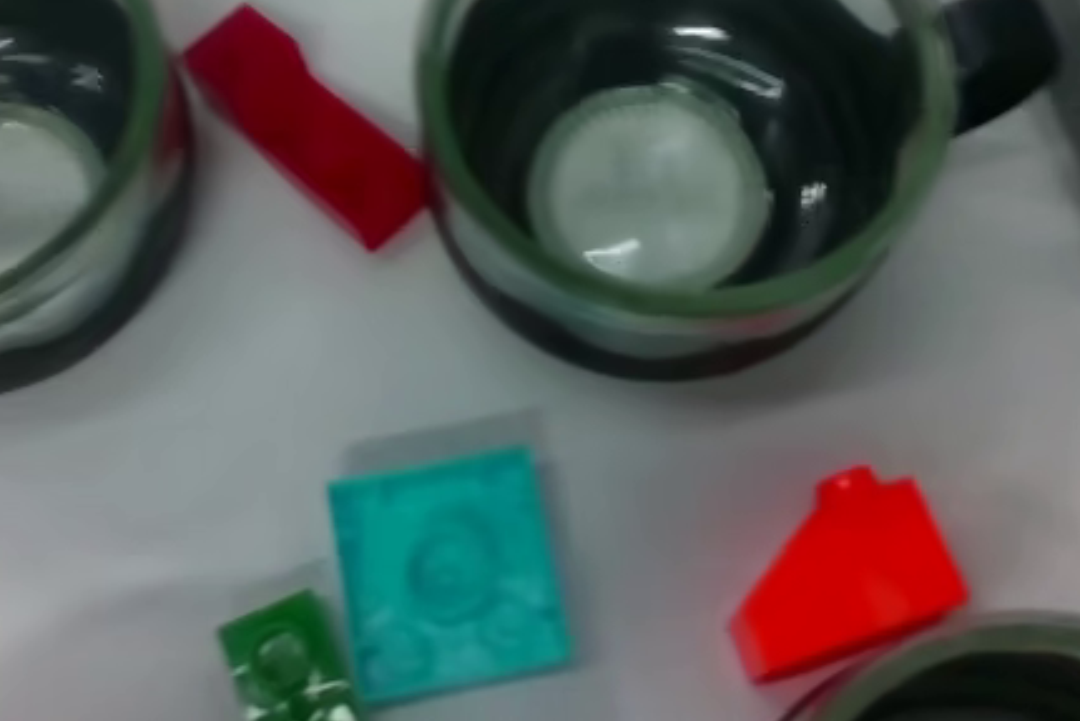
- To place the green block at (305, 717) at the horizontal centre of the image, should we move it left or right?
- Right
- Toward the green block at (305, 717): must the red block at (867, 576) shift left or right in the frame?
- Left
- Horizontally in the image, is the red block at (867, 576) on the left or the right of the teal block at (450, 576)?
- Right
